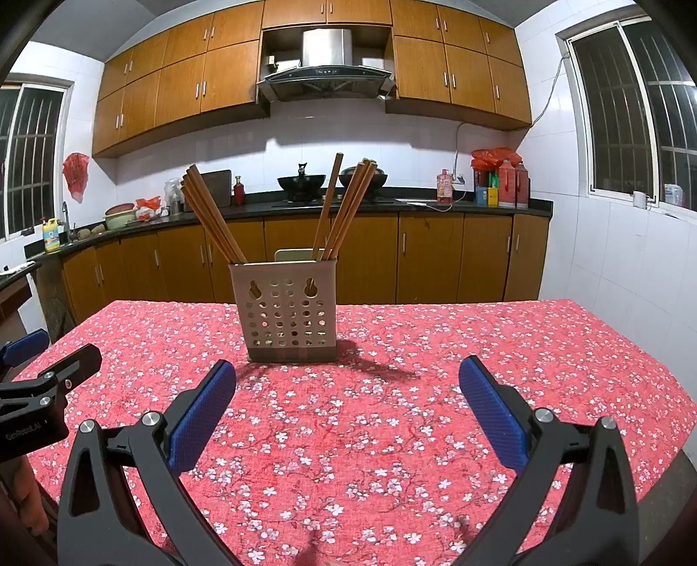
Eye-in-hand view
Query: What's the distance to the spot at pixel (207, 267) from the camera position? Reply in plain English.
Result: From the viewpoint of this photo, the spot at pixel (207, 267) is 4.9 feet away.
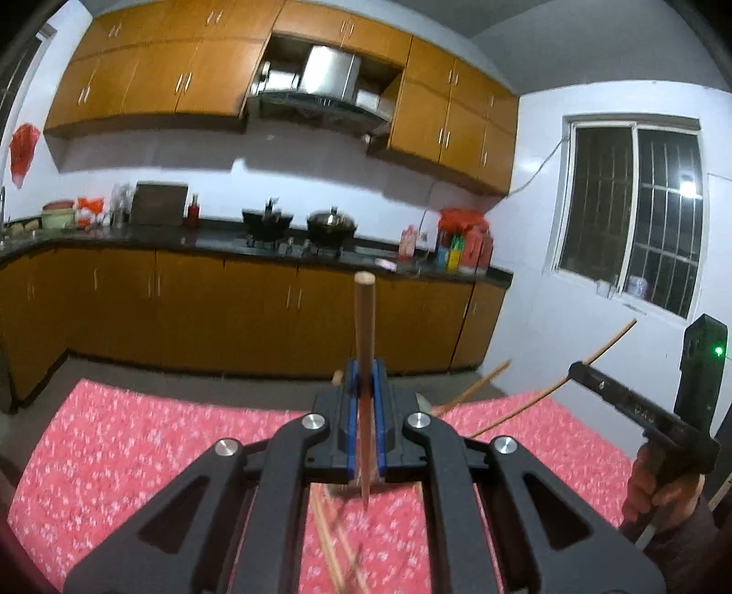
Query: What's the distance to the spot at pixel (506, 181) from the camera position? Reply in plain English.
Result: From the viewpoint of this photo, the spot at pixel (506, 181) is 6.4 feet away.
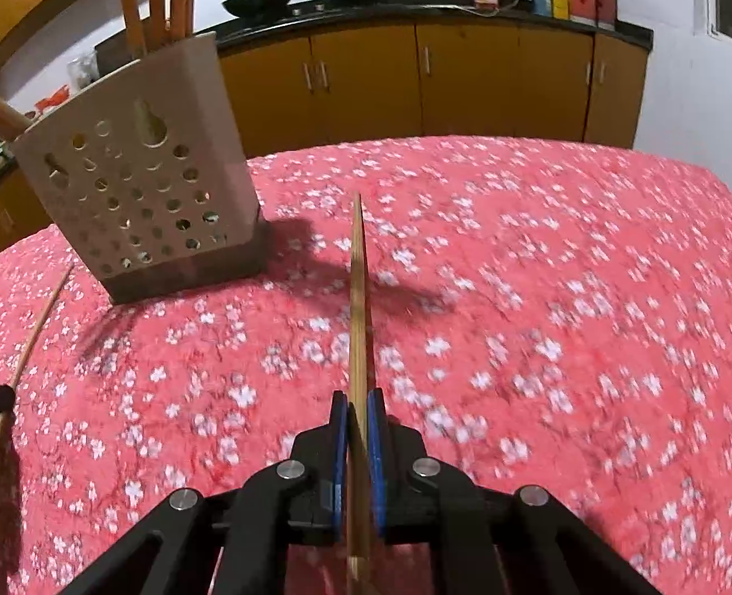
Query: What's the distance to the spot at pixel (139, 432) from the camera position? Reply in plain English.
Result: From the viewpoint of this photo, the spot at pixel (139, 432) is 0.5 feet away.
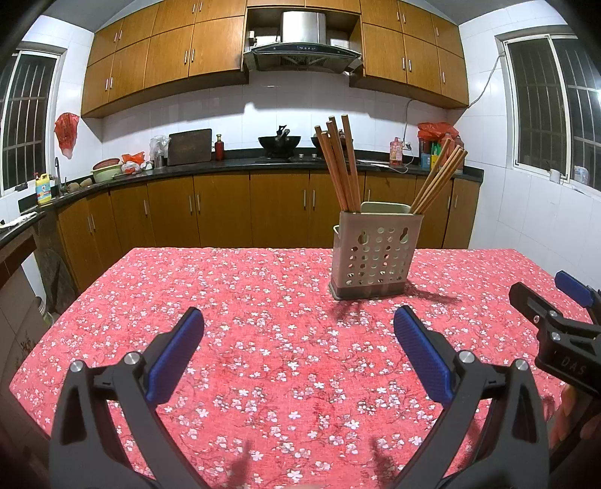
Query: What's the distance to the spot at pixel (105, 299) from the camera position? Reply in plain English.
Result: From the viewpoint of this photo, the spot at pixel (105, 299) is 1.0 feet away.
